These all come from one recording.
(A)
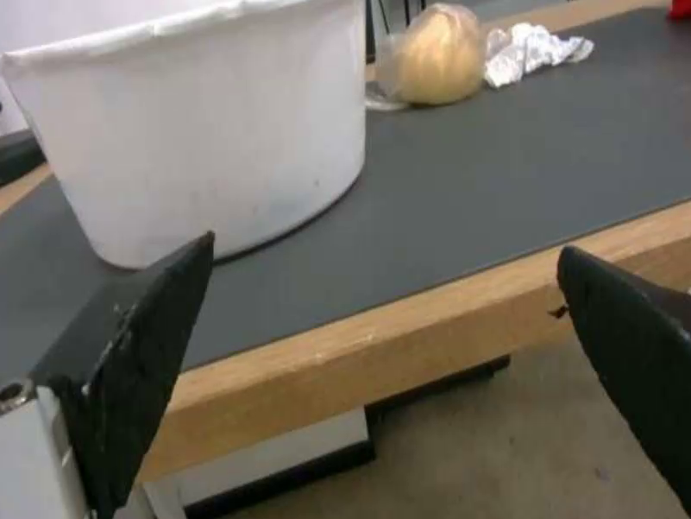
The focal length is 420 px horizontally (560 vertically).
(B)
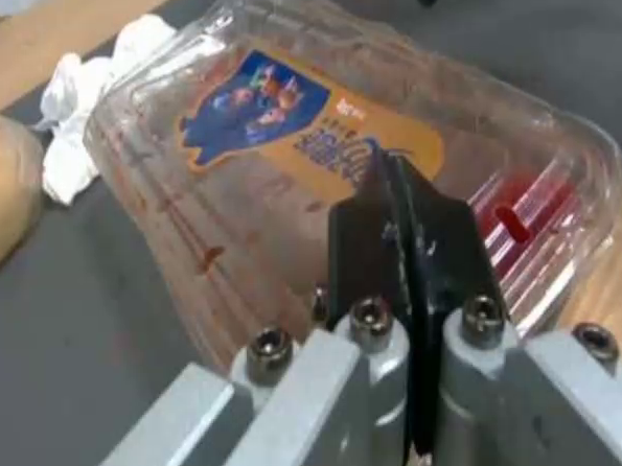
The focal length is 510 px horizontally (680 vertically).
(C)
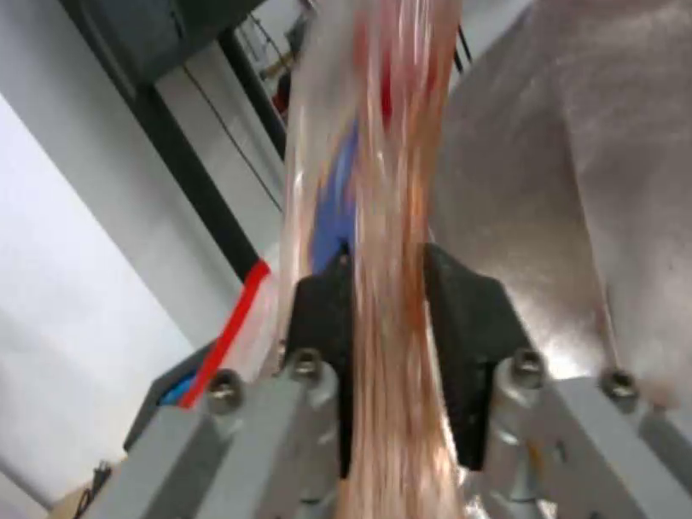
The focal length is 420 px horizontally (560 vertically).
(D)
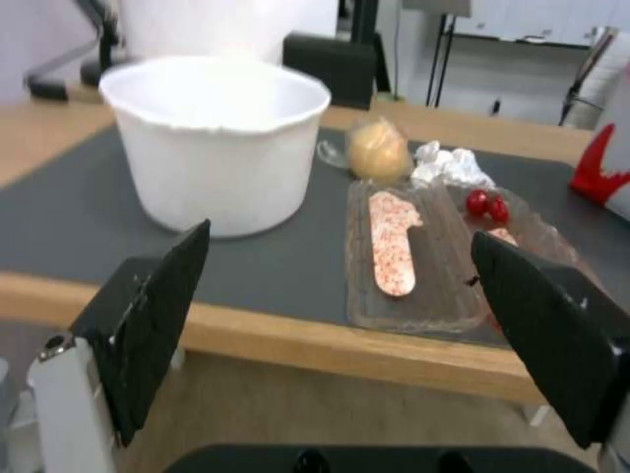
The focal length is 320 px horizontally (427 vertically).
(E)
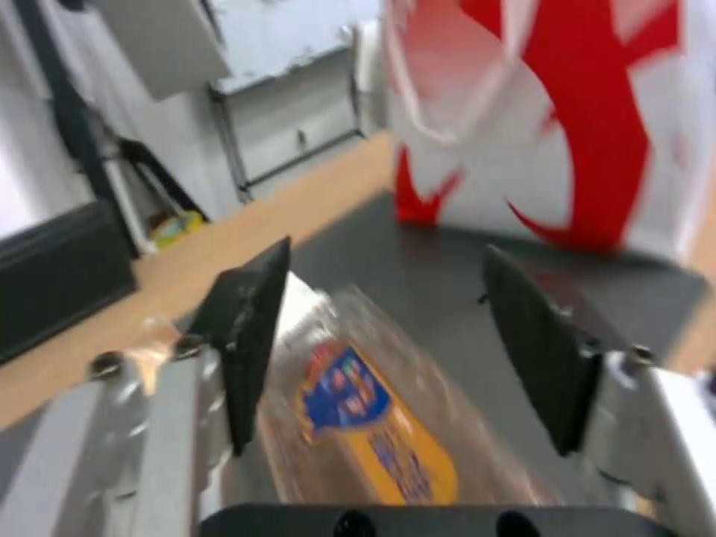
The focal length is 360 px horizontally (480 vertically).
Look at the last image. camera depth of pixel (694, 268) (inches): 11.4
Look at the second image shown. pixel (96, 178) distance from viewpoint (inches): 10.5
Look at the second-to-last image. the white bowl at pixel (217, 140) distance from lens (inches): 9.7
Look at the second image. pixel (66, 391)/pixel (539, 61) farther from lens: pixel (539, 61)
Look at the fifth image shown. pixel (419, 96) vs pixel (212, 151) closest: pixel (419, 96)
